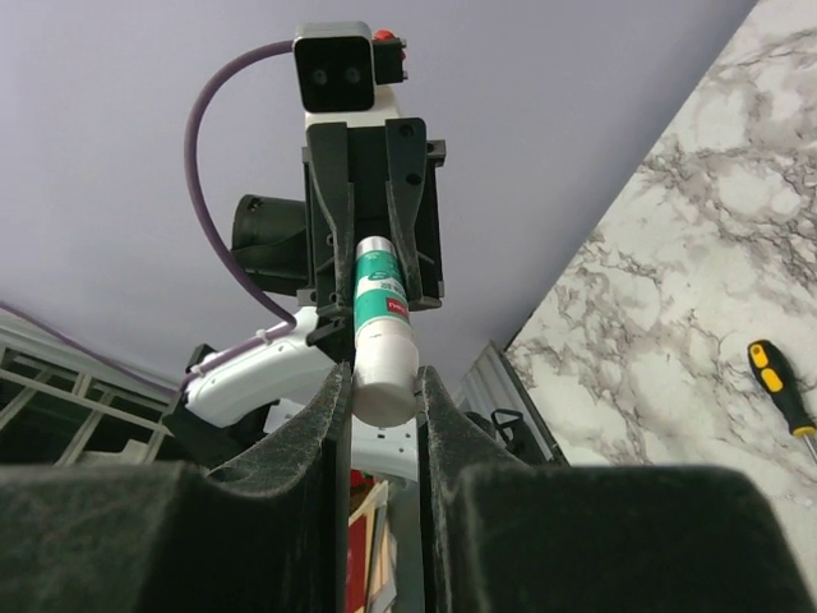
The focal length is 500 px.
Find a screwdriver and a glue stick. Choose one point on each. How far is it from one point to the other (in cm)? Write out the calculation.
Screwdriver: pixel (772, 370), depth ≈ 39.7 cm
Glue stick: pixel (387, 358), depth ≈ 14.1 cm
Difference across the image ≈ 29.9 cm
Depth difference = 39.7 - 14.1 = 25.6 cm
Straight-line distance = √(difference across the image² + depth difference²) = √(29.9² + 25.6²) = 39.4 cm
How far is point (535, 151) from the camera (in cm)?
72.6
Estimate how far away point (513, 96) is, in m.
0.69
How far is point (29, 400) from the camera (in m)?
2.40
